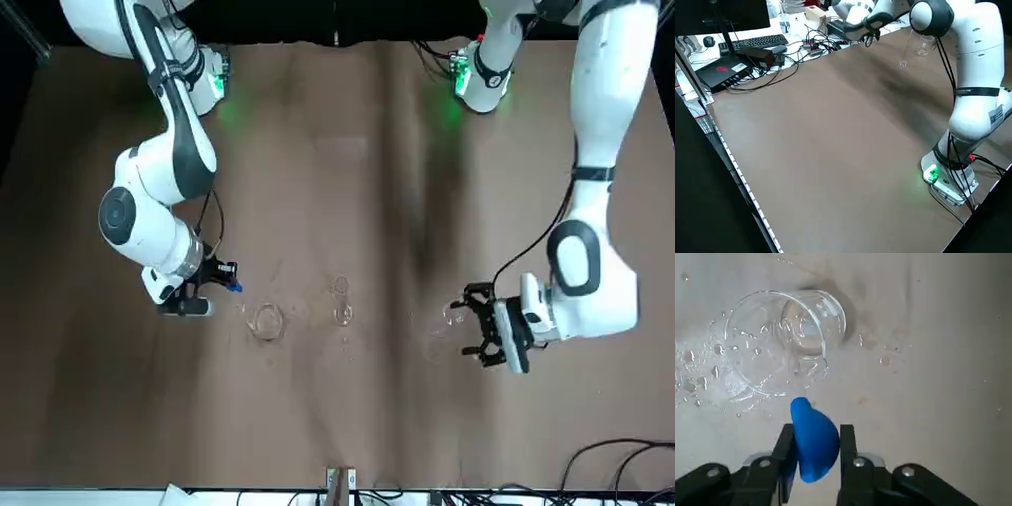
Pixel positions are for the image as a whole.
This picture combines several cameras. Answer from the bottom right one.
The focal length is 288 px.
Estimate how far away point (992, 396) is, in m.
0.332
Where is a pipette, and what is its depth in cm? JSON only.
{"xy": [813, 440], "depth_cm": 13.6}
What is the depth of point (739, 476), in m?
0.104
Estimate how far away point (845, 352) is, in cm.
35.7
